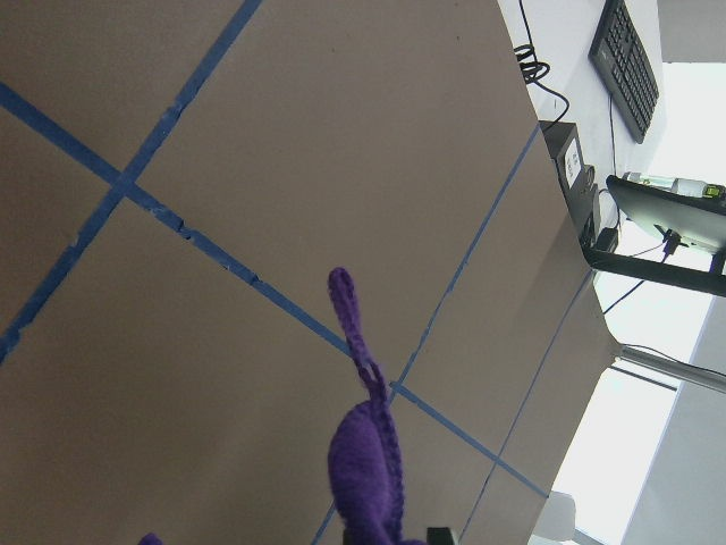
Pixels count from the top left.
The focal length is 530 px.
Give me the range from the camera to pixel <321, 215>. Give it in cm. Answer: That's 45.8 centimetres.
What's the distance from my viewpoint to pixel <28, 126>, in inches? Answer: Estimated at 11.1 inches.
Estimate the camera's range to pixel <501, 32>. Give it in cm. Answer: It's 59.2 centimetres away.
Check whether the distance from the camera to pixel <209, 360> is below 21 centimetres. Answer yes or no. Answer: No
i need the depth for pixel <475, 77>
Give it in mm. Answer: It's roughly 577 millimetres from the lens.
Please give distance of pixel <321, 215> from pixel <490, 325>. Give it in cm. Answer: ~39.5 centimetres
